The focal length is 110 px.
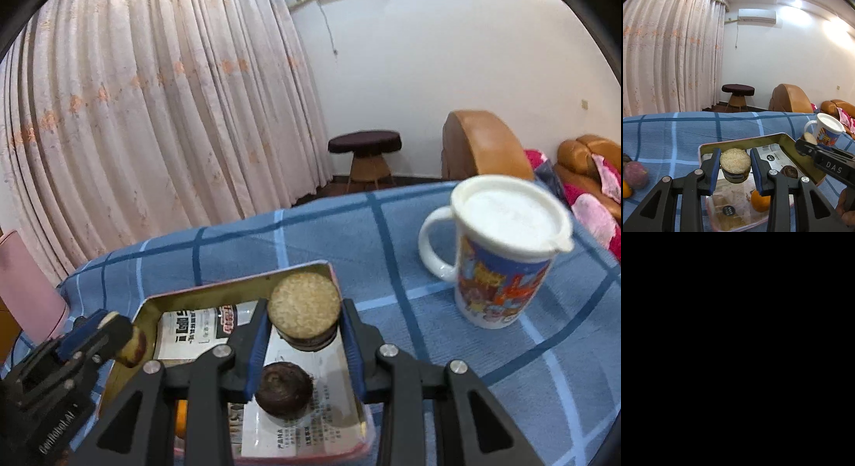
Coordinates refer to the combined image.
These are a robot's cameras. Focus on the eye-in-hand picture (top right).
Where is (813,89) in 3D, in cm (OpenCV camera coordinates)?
(170.3, -62.9, 205.6)

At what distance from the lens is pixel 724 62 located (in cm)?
228.0

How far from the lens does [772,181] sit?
6.9 cm

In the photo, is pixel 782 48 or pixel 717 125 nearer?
pixel 717 125

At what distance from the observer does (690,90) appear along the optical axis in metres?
1.476

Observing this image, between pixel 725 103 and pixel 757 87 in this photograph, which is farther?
pixel 725 103

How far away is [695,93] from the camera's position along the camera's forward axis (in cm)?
162.4

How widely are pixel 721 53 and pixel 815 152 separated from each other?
2.475 meters

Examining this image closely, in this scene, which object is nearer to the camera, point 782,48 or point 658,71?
point 658,71

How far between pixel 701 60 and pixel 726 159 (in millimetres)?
1887

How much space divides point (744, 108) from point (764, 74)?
880mm

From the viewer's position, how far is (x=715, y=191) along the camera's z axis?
0.142m

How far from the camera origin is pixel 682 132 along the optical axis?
0.722ft

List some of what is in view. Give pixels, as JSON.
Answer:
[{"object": "tin", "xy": [803, 157]}]

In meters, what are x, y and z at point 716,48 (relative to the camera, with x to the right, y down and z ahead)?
(-0.430, -1.353, 1.858)

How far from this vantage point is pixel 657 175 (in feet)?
0.458

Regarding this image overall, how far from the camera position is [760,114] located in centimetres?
30.2

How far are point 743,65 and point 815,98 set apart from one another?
183.9cm
